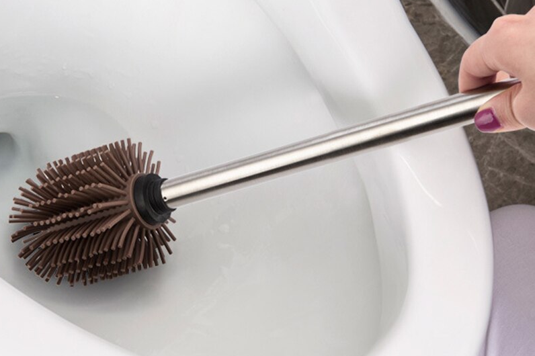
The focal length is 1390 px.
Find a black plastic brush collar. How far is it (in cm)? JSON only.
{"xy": [150, 199], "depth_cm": 78.0}
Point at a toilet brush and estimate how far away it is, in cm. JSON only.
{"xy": [138, 204], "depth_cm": 78.4}
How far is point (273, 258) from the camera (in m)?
0.839
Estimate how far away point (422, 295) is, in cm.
70.8
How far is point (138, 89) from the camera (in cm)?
92.8
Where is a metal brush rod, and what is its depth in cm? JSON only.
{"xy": [331, 146], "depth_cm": 71.9}
